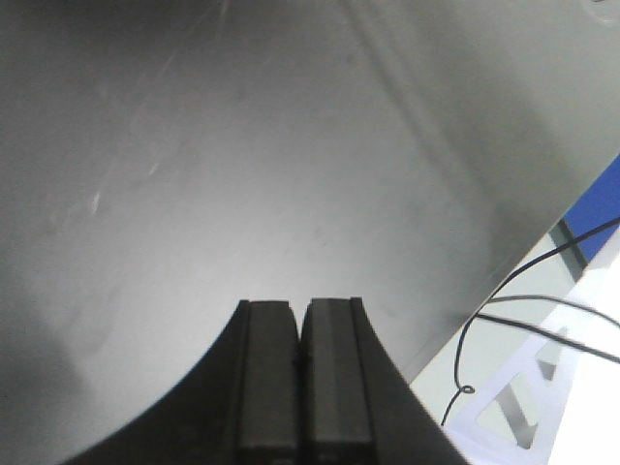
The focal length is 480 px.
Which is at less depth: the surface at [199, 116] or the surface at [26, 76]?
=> The surface at [26, 76]
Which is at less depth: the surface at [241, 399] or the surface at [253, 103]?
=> The surface at [241, 399]
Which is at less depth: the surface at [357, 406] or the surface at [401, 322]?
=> The surface at [357, 406]
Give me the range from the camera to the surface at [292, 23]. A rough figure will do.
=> 318 mm
